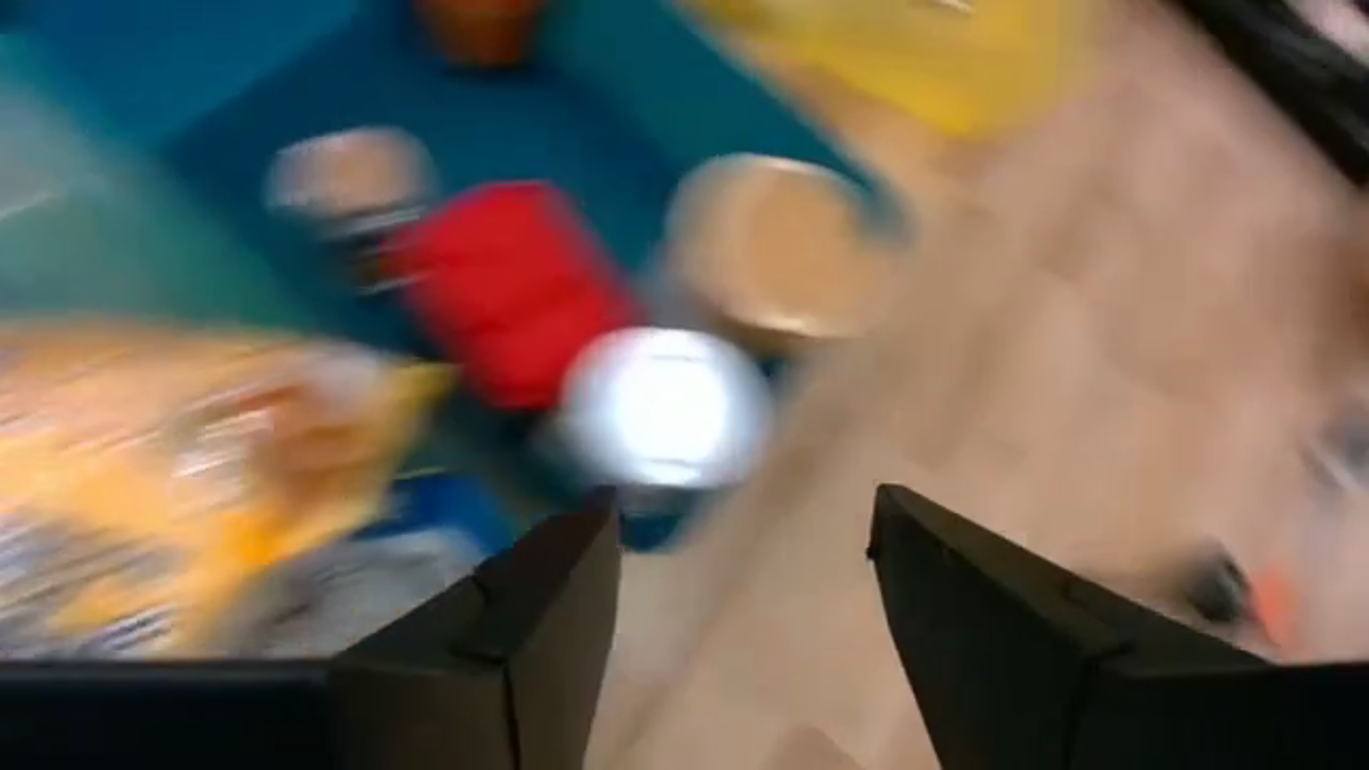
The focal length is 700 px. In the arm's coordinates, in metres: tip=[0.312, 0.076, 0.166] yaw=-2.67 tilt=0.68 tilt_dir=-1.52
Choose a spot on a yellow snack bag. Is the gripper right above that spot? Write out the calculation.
Yellow snack bag: pixel (193, 463)
Spot straight below the gripper: (576, 551)
Error right in the image ≈ -0.105 m
Error up in the image ≈ 0.015 m
Image right, in the arm's axes = (cos(yaw), sin(yaw)) = (cos(-2.67), sin(-2.67)) = (-0.891, -0.454)
Image up, in the arm's axes = (-sin(yaw), cos(yaw)) = (0.454, -0.891)
Move = error right × image right + error up × image up = -0.105 × (-0.891, -0.454) + 0.015 × (0.454, -0.891) = (0.100, 0.034) m
Goal = tip + move = (0.312, 0.076) + (0.100, 0.034) = (0.412, 0.110) m
Length of the move = √(0.100² + 0.034²) = 0.106 m
Lined up (within 0.02 m)? 0.106 ≥ 0.02, so no
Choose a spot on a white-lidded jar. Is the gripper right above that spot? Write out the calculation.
White-lidded jar: pixel (668, 407)
Spot straight below the gripper: (576, 551)
Error right in the image ≈ 0.007 m
Error up in the image ≈ 0.033 m
Image right, in the arm's axes = (cos(yaw), sin(yaw)) = (cos(-2.67), sin(-2.67)) = (-0.891, -0.454)
Image up, in the arm's axes = (-sin(yaw), cos(yaw)) = (0.454, -0.891)
Move = error right × image right + error up × image up = 0.007 × (-0.891, -0.454) + 0.033 × (0.454, -0.891) = (0.009, -0.033) m
Goal = tip + move = (0.312, 0.076) + (0.009, -0.033) = (0.321, 0.043) m
Length of the move = √(0.009² + (-0.033)²) = 0.034 m
Lined up (within 0.02 m)? 0.034 ≥ 0.02, so no
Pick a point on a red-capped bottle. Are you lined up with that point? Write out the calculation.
Red-capped bottle: pixel (514, 289)
Spot straight below the gripper: (576, 551)
Error right in the image ≈ -0.034 m
Error up in the image ≈ 0.072 m
Image right, in the arm's axes = (cos(yaw), sin(yaw)) = (cos(-2.67), sin(-2.67)) = (-0.891, -0.454)
Image up, in the arm's axes = (-sin(yaw), cos(yaw)) = (0.454, -0.891)
Move = error right × image right + error up × image up = -0.034 × (-0.891, -0.454) + 0.072 × (0.454, -0.891) = (0.063, -0.049) m
Goal = tip + move = (0.312, 0.076) + (0.063, -0.049) = (0.375, 0.027) m
Length of the move = √(0.063² + (-0.049)²) = 0.080 m
Lined up (within 0.02 m)? 0.080 ≥ 0.02, so no
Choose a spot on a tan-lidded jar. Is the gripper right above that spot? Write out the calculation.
Tan-lidded jar: pixel (781, 244)
Spot straight below the gripper: (576, 551)
Error right in the image ≈ 0.041 m
Error up in the image ≈ 0.085 m
Image right, in the arm's axes = (cos(yaw), sin(yaw)) = (cos(-2.67), sin(-2.67)) = (-0.891, -0.454)
Image up, in the arm's axes = (-sin(yaw), cos(yaw)) = (0.454, -0.891)
Move = error right × image right + error up × image up = 0.041 × (-0.891, -0.454) + 0.085 × (0.454, -0.891) = (0.002, -0.094) m
Goal = tip + move = (0.312, 0.076) + (0.002, -0.094) = (0.314, -0.018) m
Length of the move = √(0.002² + (-0.094)²) = 0.094 m
Lined up (within 0.02 m)? 0.094 ≥ 0.02, so no
